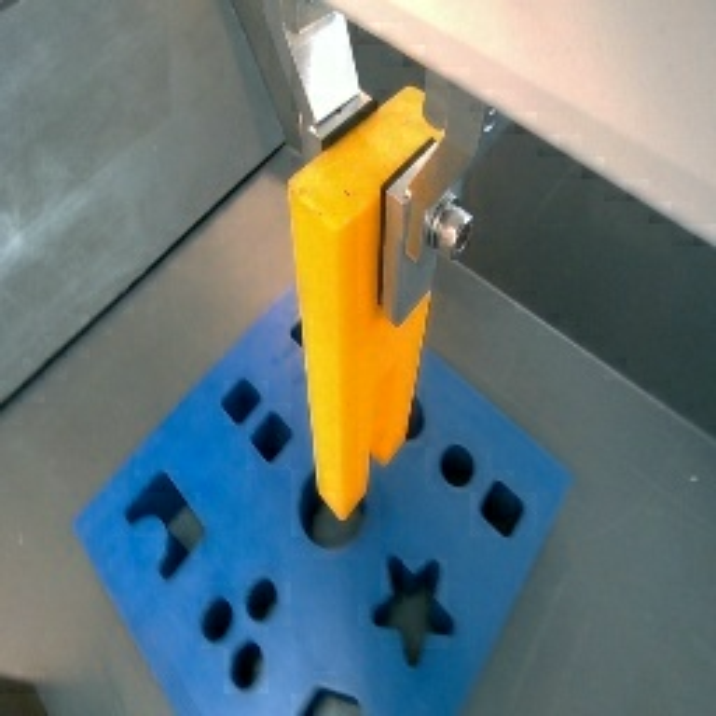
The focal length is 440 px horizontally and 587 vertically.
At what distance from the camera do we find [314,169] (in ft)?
0.397

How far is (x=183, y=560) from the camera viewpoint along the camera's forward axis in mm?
292

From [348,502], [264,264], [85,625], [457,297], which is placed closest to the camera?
[348,502]

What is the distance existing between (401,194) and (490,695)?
0.839 feet

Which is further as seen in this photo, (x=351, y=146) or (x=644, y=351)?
(x=644, y=351)

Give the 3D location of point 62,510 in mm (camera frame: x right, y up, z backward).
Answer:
(-220, -88, -332)

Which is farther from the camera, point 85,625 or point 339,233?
point 85,625

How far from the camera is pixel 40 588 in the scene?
12.12 inches

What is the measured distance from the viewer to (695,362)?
1.048 ft

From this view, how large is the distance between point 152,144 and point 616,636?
49.9 centimetres

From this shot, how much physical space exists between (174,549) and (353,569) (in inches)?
4.63

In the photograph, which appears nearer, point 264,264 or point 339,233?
point 339,233

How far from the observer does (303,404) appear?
1.004ft

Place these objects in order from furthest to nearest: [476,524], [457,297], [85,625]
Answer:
[457,297]
[85,625]
[476,524]

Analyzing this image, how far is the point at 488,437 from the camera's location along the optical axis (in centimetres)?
28.8

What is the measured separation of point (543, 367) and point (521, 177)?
4.71 inches

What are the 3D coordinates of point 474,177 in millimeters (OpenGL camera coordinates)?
(108, 118, -379)

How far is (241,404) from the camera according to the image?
32.8 cm

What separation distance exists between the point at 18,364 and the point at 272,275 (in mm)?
229

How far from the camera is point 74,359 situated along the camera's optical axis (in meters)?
0.393

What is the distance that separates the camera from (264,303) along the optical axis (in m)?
0.412

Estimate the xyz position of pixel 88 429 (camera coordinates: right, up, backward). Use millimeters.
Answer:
(-218, -45, -361)

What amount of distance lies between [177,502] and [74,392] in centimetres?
14.1
